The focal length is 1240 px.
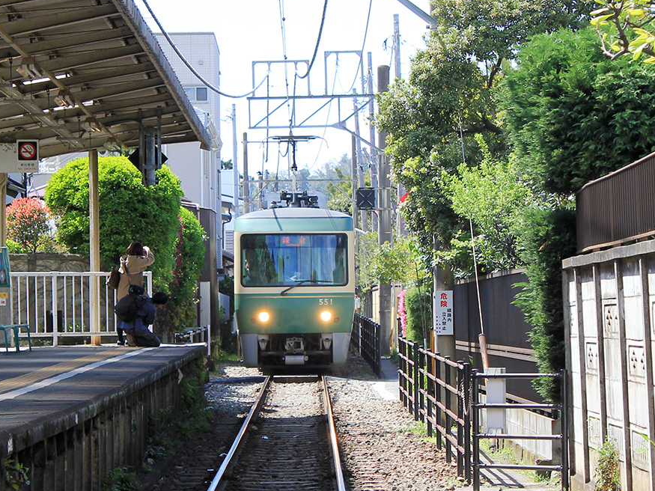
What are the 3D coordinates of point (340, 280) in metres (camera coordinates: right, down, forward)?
(0.25, 0.67, 23.87)

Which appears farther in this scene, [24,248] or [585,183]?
[24,248]

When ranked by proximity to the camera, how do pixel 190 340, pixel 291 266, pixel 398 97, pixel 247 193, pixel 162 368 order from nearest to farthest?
pixel 162 368 → pixel 398 97 → pixel 291 266 → pixel 190 340 → pixel 247 193

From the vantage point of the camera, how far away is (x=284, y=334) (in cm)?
2403

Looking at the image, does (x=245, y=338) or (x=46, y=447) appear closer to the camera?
(x=46, y=447)

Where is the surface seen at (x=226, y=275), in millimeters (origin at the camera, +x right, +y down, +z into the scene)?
(-3161, 952, 38719)

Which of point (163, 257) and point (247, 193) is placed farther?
point (247, 193)

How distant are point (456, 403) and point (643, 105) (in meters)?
3.42

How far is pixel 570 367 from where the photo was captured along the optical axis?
1121cm

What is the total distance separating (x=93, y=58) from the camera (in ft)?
45.7

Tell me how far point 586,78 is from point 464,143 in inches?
301

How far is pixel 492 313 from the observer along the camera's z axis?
16.9 metres

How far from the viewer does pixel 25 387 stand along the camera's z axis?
10.6 m

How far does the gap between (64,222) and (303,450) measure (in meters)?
12.5

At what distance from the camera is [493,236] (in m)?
16.8

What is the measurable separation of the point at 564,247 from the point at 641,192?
3.06 metres

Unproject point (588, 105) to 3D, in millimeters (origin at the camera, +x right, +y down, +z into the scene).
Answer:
(2529, -1347, 12326)

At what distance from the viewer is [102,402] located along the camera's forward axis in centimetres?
956

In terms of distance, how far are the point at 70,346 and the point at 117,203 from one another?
6.96m

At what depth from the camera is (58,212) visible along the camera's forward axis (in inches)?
1033

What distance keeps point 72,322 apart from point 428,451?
22.4 ft

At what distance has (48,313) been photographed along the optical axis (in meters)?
19.0

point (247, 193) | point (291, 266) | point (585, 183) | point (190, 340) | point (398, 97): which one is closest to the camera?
point (585, 183)
